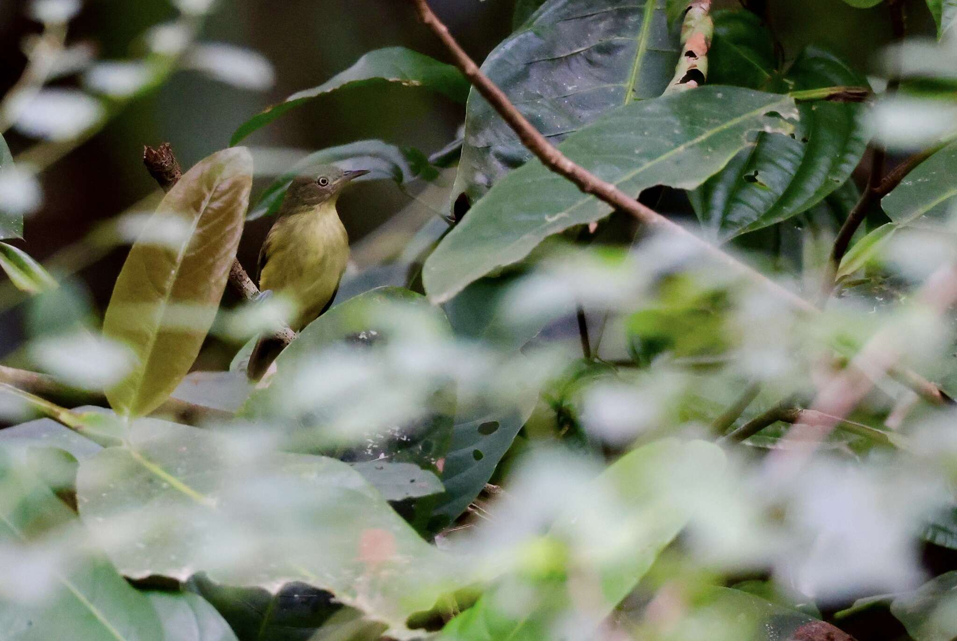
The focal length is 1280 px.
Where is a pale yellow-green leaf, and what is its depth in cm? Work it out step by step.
Pixel: (178, 279)
Edge pixels: (123, 413), (230, 149)
Apparent size = √((230 − 123)² + (413 − 149)²) = 285 px
Physical size ≈ 15.0 cm
Depth = focal length × physical size / apparent size = 1280 × 15.0 / 285 = 67.4 cm
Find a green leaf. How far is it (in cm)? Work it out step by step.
Pixel: (612, 159)
Edge pixels: (423, 268), (785, 96)
Apparent size = √((785 − 423)² + (268 − 96)²) = 401 px
Physical size ≈ 21.1 cm
Depth = focal length × physical size / apparent size = 1280 × 21.1 / 401 = 67.4 cm
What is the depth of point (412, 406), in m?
0.687
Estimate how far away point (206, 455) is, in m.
0.648
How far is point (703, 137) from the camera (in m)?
0.699
